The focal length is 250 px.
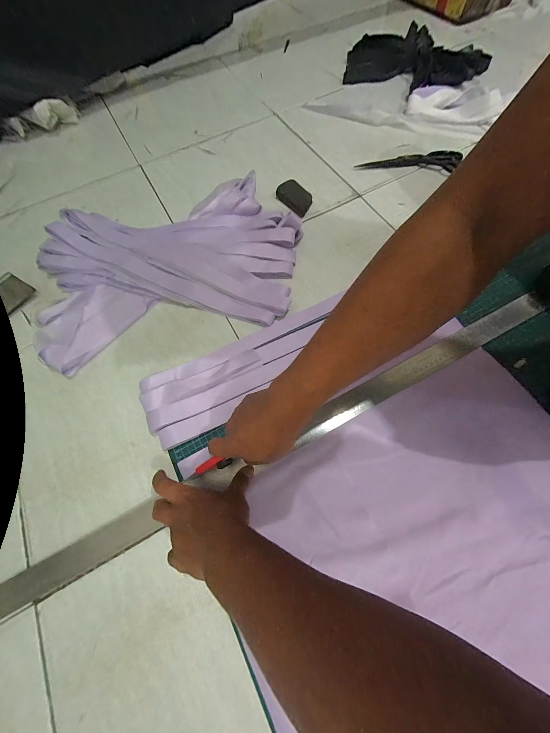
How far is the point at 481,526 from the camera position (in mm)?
315

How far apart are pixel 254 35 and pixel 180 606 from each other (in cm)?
144.6

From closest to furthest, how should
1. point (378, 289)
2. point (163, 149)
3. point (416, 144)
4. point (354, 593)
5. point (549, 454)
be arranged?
point (354, 593) → point (378, 289) → point (549, 454) → point (416, 144) → point (163, 149)

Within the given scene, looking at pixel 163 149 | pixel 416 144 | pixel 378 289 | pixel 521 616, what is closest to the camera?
pixel 378 289

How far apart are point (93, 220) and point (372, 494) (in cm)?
70.5

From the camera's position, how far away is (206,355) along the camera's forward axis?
1.421ft

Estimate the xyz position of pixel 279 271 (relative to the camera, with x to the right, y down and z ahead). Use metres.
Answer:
(0.009, -0.183, 0.481)

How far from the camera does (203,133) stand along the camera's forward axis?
0.676 meters

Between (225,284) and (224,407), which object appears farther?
(225,284)

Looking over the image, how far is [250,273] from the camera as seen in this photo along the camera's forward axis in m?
0.475

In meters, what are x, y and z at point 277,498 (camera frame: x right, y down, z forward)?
(0.004, 0.182, 0.336)

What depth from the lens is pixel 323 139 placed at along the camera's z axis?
2.119 ft

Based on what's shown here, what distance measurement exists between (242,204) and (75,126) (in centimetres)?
59.6

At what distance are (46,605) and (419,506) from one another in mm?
496

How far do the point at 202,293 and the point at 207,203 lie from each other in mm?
239

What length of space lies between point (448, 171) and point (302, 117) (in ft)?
1.339

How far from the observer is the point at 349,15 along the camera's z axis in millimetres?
946

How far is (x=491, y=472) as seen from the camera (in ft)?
1.099

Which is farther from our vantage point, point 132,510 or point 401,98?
point 401,98

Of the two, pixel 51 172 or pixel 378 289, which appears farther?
pixel 51 172

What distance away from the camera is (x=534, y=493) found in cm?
32.4

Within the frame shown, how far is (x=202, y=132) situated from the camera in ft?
2.221

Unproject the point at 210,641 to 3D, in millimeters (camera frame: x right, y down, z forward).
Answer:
(-78, 331, 294)
